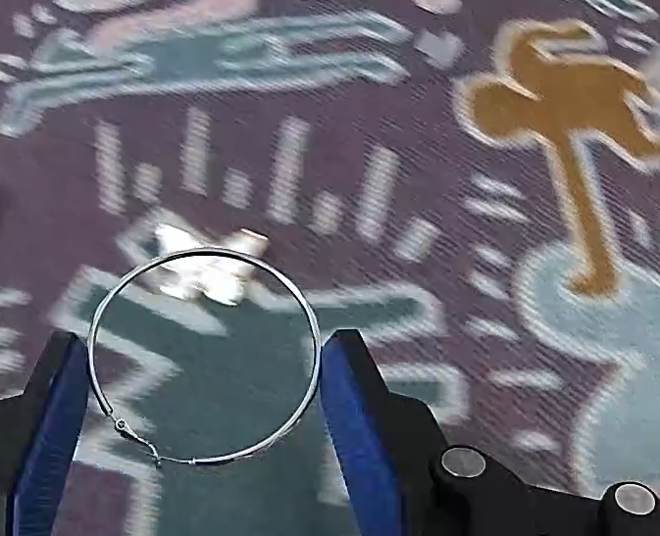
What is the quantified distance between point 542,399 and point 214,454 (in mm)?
118

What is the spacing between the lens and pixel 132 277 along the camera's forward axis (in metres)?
0.236

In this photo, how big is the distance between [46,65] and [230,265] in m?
0.191

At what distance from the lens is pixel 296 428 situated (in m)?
0.205

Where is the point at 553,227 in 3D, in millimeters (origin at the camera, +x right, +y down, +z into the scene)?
(98, -15, 252)

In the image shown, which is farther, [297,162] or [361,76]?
[361,76]

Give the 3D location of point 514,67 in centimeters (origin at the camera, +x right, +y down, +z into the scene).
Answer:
(10.5, -10.5, 30.9)

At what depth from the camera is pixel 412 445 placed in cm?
8.5

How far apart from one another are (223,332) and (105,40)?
21.3 cm

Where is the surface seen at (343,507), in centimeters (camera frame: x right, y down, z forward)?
(0.7, 7.9, 19.0)

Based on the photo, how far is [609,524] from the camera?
6.9 centimetres

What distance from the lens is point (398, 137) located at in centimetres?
28.0

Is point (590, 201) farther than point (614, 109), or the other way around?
point (614, 109)

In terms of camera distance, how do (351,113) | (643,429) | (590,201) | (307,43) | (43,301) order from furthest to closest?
(307,43)
(351,113)
(590,201)
(43,301)
(643,429)

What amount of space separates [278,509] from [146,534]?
4.4cm

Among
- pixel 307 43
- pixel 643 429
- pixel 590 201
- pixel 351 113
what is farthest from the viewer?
pixel 307 43

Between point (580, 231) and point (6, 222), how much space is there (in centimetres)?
26.0

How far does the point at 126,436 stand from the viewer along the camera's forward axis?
7.85 inches

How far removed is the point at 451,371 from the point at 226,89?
18.2cm

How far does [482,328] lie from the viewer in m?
0.226

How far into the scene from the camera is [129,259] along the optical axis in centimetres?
24.1

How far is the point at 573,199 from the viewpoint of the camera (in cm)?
26.0

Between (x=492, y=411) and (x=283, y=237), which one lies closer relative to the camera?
(x=492, y=411)
